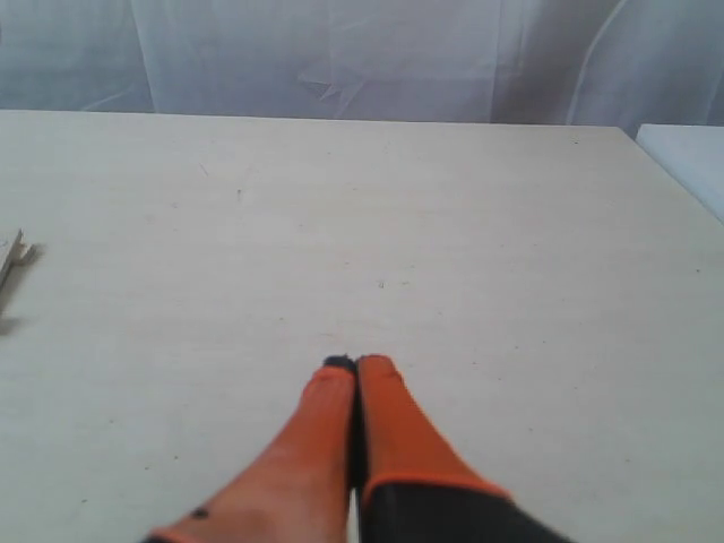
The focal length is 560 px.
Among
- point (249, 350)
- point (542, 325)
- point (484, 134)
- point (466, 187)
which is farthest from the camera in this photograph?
point (484, 134)

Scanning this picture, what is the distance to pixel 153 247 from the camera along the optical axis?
0.444 metres

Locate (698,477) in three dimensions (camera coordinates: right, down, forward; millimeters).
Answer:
(179, 122, 298)

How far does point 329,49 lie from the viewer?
0.726 m

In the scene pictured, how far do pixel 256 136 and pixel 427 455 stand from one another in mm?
577

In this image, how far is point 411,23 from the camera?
0.701 meters

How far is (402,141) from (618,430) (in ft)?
1.281

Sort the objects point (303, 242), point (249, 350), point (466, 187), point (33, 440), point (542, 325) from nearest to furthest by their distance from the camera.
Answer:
point (33, 440) → point (249, 350) → point (542, 325) → point (303, 242) → point (466, 187)

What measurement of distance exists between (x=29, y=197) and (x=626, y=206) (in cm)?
54.1

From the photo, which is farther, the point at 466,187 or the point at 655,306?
the point at 466,187

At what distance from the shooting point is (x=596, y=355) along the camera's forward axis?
36.7 cm

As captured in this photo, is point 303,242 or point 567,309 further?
point 303,242

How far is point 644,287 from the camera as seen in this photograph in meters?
0.427

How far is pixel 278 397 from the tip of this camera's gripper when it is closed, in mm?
221

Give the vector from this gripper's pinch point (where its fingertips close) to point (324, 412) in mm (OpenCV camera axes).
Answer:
(-5, -5, -30)

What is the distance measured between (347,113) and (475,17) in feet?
0.673

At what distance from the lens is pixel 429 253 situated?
452 millimetres

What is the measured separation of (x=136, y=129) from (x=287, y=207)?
240 mm

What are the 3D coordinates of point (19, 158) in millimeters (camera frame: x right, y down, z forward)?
(-335, -87, 554)

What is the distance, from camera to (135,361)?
34.7 centimetres

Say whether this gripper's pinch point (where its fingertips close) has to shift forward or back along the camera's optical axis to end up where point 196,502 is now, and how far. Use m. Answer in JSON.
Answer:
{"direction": "forward", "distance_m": 0.156}

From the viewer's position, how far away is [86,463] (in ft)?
0.954

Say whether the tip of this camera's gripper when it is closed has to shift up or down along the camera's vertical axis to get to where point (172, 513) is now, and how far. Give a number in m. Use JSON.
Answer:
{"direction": "down", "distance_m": 0.096}

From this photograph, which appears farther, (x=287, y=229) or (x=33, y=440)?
(x=287, y=229)

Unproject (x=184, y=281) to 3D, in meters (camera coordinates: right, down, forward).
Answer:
(-0.130, 0.025, 0.412)

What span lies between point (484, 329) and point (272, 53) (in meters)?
0.510

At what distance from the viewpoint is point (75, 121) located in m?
0.633
